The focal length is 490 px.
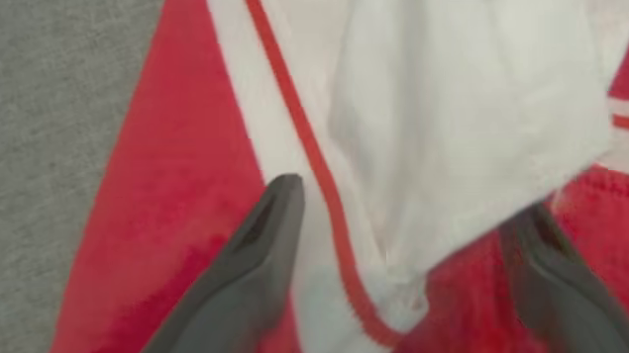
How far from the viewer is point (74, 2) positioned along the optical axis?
130 millimetres

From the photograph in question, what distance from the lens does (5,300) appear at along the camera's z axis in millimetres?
113

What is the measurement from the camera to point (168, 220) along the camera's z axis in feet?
0.38

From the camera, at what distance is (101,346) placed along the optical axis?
4.30 inches

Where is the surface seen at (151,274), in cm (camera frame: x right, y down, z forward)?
(-3.5, 2.1, 11.3)

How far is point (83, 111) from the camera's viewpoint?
12.1 cm

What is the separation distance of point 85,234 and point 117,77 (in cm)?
3.8

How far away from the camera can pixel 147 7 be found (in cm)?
12.6

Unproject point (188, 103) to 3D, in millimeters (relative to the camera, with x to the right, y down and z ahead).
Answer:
(-29, -17, 118)

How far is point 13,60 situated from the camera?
0.13 metres

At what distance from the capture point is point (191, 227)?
113mm
